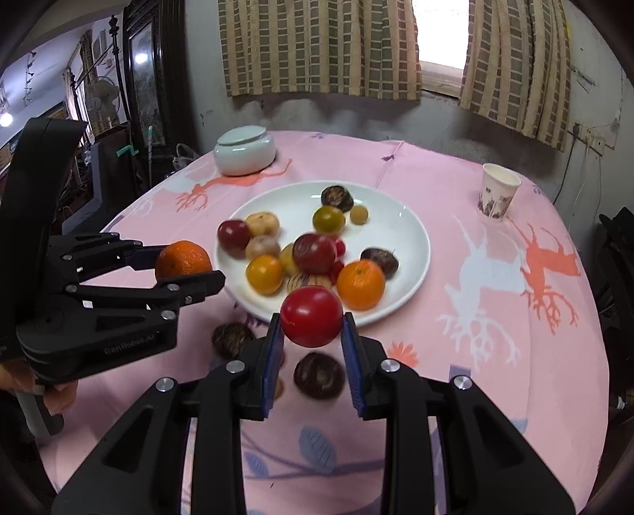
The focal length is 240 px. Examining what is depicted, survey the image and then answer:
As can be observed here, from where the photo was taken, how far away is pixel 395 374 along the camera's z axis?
0.07 meters

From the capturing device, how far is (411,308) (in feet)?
0.79

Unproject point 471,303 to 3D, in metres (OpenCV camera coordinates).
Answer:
(0.180, 0.051, 0.233)

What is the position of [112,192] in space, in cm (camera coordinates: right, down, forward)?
(-155.4, -51.2, 135.0)

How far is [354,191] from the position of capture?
362mm

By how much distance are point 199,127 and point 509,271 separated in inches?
66.82

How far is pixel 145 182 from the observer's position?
1.44 metres

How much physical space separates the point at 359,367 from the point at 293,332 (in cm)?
3.8

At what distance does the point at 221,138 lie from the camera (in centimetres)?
45.7

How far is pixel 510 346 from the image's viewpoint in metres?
0.18

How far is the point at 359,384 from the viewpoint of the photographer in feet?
0.25

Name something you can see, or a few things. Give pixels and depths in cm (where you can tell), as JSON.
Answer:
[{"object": "patterned paper cup", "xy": [497, 191], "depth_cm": 28.9}, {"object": "wide white ceramic plate", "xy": [412, 253], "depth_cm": 27.6}, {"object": "lidded pale ceramic jar", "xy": [245, 149], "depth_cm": 44.3}, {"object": "pink printed tablecloth", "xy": [515, 357]}]

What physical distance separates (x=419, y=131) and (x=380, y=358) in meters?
1.04

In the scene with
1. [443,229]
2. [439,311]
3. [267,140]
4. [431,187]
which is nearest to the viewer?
[439,311]

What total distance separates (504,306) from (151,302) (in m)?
0.33

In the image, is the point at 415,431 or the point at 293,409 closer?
the point at 415,431

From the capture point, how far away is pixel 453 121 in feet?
2.47

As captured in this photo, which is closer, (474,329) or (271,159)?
(474,329)
